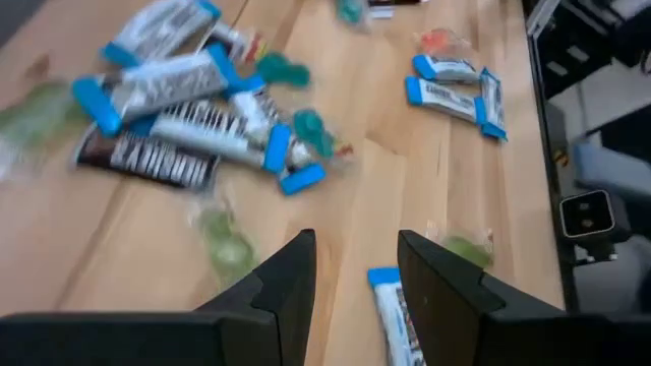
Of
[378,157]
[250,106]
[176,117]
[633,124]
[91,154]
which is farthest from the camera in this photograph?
[633,124]

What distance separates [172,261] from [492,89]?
0.36 metres

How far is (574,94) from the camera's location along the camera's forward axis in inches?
97.44

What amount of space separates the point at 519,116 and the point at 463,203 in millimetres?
175

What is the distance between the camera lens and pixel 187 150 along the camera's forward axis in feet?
0.66

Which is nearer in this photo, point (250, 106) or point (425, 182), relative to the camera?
point (250, 106)

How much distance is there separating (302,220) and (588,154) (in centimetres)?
62.7

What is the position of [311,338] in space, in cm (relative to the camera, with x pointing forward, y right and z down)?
(20.0, -1.0, 9.3)

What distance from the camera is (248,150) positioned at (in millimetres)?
213

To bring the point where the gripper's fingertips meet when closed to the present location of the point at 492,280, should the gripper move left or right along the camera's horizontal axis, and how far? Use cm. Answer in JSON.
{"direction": "right", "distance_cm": 2.5}

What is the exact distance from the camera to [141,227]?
0.18 m

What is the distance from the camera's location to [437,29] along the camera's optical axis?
37.1 cm

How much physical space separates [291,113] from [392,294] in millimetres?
152

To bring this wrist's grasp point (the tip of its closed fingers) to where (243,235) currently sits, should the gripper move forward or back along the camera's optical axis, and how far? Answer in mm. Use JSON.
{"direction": "forward", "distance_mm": 96}

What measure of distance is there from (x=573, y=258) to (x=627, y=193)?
1.344ft

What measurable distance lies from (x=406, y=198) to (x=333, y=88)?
113mm

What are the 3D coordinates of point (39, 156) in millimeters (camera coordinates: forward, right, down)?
(175, -155, -16)

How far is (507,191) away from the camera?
33.0cm

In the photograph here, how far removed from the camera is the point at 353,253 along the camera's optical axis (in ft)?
0.77

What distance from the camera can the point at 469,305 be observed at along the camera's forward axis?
0.204 feet

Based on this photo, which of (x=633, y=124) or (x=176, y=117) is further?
(x=633, y=124)

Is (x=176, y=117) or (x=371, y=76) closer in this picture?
(x=176, y=117)

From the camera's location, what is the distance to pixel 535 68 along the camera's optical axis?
459mm

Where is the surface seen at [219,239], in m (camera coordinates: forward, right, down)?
(0.196, -0.065, 0.032)

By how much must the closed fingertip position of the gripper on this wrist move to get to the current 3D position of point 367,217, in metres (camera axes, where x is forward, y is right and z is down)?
(0.140, 0.020, 0.004)

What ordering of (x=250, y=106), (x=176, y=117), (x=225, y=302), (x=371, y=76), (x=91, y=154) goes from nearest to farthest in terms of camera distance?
(x=225, y=302), (x=91, y=154), (x=176, y=117), (x=250, y=106), (x=371, y=76)

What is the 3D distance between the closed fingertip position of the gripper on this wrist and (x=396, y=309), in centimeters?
13.1
